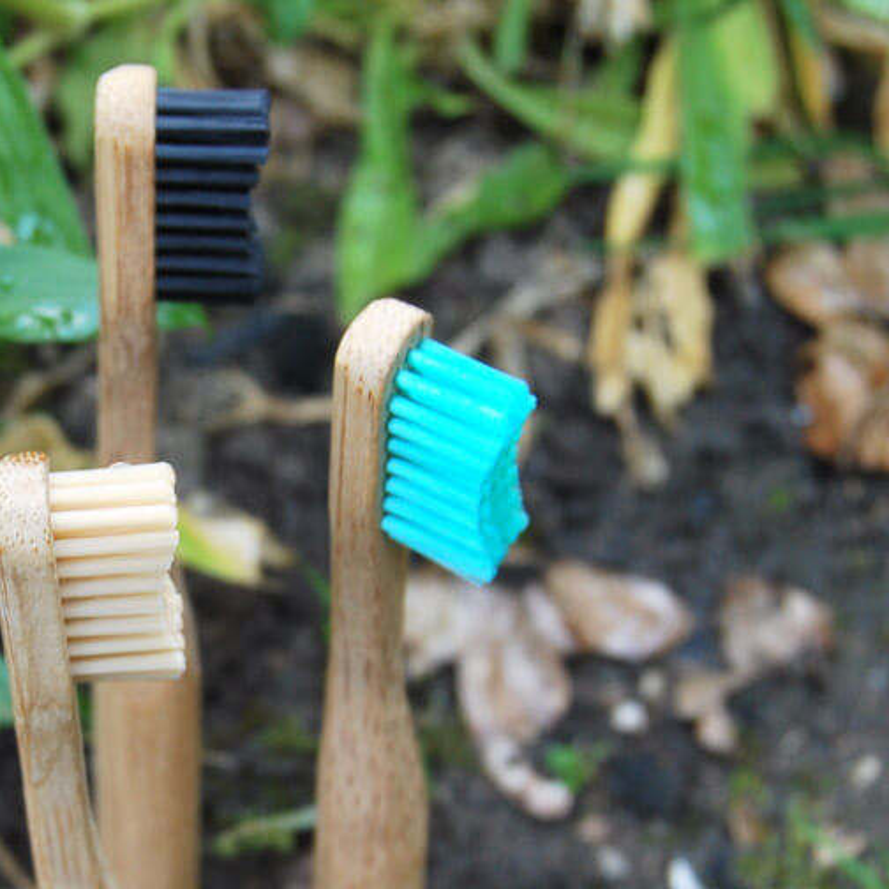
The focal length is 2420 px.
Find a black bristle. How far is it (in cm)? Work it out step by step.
Position in the image: (209, 193)
Endpoints: (207, 302), (212, 90)
Span in pixels = √((212 - 207)² + (302 - 90)²) = 212 px
Real span ≈ 2.7 cm
Depth = focal length · real span / span in pixels = 2420 · 2.7 / 212 = 30.8 cm
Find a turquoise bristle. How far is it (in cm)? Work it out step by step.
Position in the image: (455, 459)
Endpoints: (447, 346), (464, 577)
Span in pixels = √((464 - 447)² + (577 - 346)²) = 232 px
Real span ≈ 2.7 cm
Depth = focal length · real span / span in pixels = 2420 · 2.7 / 232 = 28.2 cm
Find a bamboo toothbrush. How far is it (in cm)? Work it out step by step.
Position in the image: (143, 263)
Endpoints: (143, 888), (157, 73)
Span in pixels = √((157 - 143)² + (888 - 73)²) = 815 px
Real span ≈ 10.5 cm
Depth = focal length · real span / span in pixels = 2420 · 10.5 / 815 = 31.2 cm
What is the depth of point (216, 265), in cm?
31.6
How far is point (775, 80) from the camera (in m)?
0.472
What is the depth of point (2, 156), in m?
0.372
